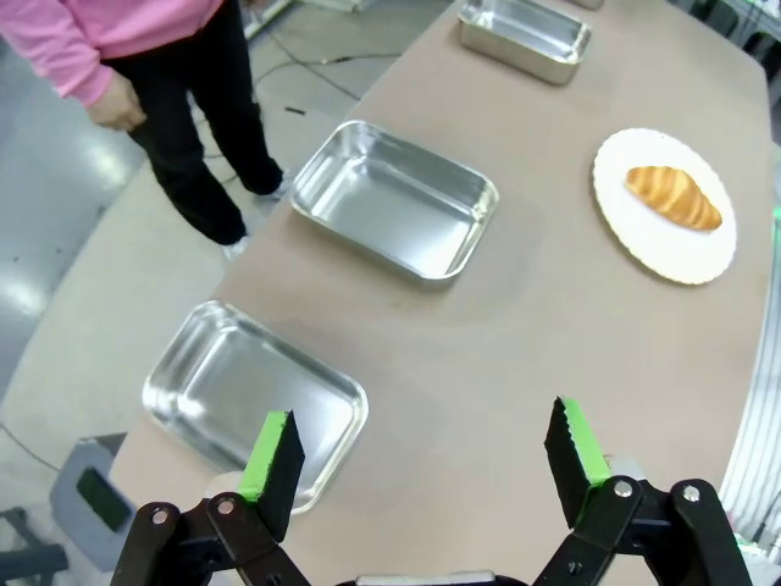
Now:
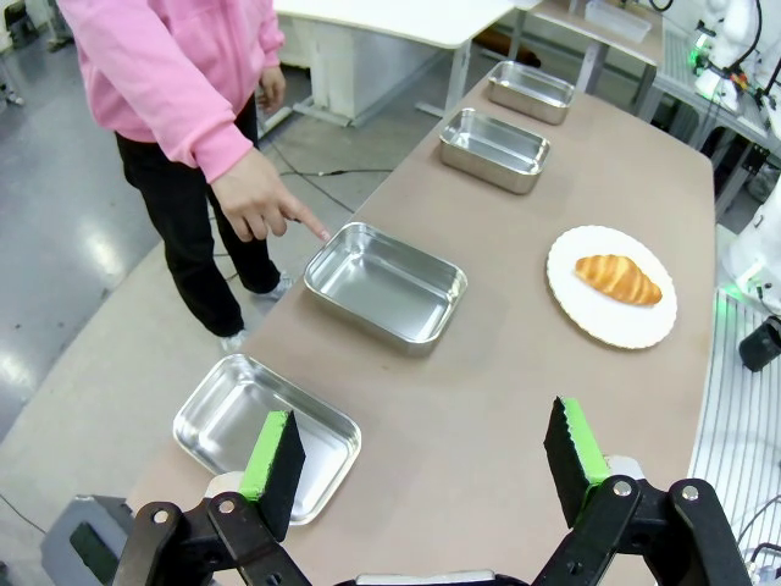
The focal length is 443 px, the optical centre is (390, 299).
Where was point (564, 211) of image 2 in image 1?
[609, 109]
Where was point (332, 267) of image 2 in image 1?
[327, 178]
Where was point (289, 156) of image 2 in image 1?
[290, 46]
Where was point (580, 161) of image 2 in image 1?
[624, 52]
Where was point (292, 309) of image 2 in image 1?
[280, 233]
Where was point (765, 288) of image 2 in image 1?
out of view
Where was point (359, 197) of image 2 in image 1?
[366, 84]
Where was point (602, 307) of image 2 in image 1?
[656, 229]
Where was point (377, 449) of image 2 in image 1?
[388, 409]
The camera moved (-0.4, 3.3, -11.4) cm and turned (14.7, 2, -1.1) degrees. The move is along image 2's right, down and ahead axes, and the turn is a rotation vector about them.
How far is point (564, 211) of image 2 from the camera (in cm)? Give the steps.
Same point in image 1: (609, 109)
Lens distortion: too large to triangulate
Depth ≈ 70.3 cm
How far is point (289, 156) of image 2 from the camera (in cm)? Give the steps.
Same point in image 1: (290, 46)
Lens distortion: too large to triangulate
Depth ≈ 206.8 cm
